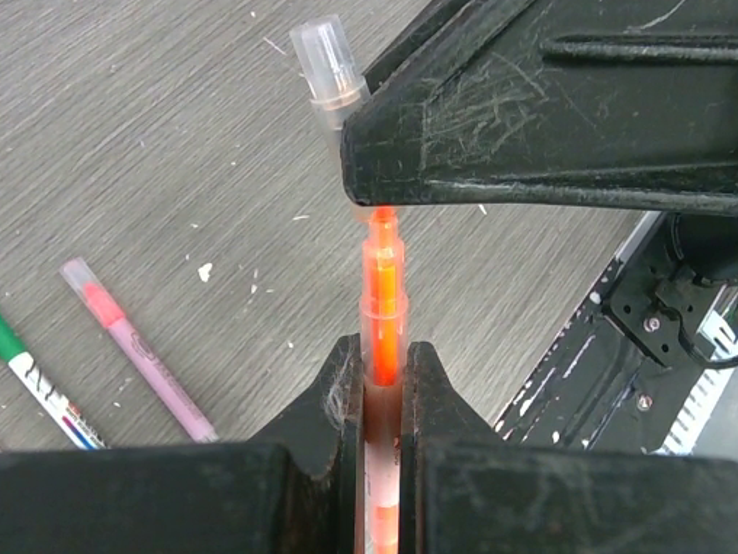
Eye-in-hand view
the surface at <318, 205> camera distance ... 0.35 m
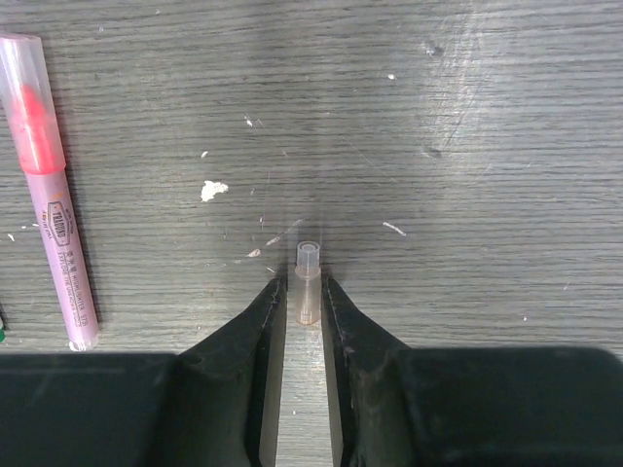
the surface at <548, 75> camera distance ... 0.11 m
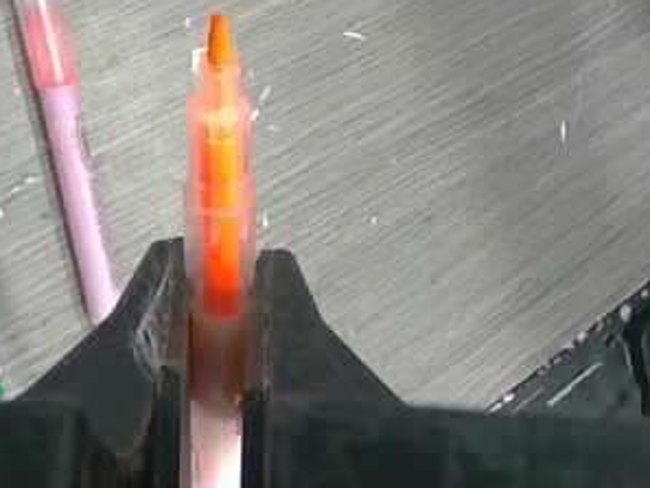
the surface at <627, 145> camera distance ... 0.42 m
